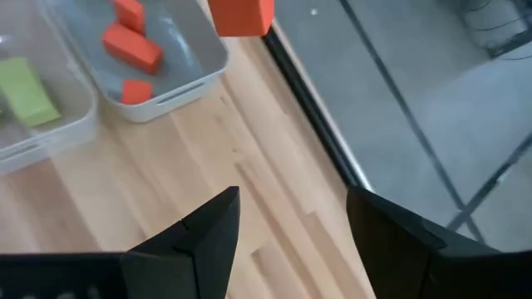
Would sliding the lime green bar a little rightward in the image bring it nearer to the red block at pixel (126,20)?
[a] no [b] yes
[b]
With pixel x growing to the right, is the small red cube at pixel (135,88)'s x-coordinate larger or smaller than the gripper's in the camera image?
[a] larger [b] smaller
[b]
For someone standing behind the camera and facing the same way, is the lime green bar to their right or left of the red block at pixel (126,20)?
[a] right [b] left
[b]
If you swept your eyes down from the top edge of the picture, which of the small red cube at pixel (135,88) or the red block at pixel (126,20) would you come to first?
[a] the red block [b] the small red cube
[a]
